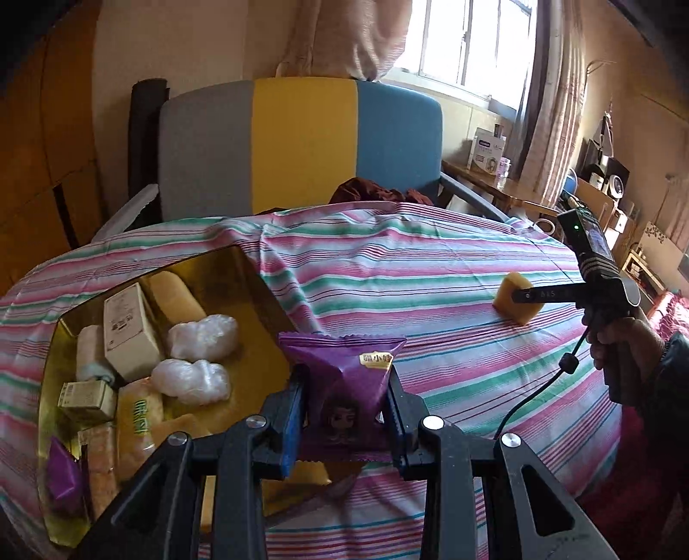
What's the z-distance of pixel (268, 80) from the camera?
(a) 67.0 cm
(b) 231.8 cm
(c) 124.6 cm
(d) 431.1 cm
a

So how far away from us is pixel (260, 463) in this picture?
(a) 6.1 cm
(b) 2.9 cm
a

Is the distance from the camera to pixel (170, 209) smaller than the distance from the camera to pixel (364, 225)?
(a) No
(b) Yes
a

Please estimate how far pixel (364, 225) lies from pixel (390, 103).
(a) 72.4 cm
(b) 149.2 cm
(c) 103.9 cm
a

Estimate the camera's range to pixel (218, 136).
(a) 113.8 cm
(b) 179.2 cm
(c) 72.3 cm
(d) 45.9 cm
c

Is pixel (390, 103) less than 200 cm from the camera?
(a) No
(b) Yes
b

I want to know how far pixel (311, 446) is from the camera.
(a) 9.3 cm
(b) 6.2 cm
a

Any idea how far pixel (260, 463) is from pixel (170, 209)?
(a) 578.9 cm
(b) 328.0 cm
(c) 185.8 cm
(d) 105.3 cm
d

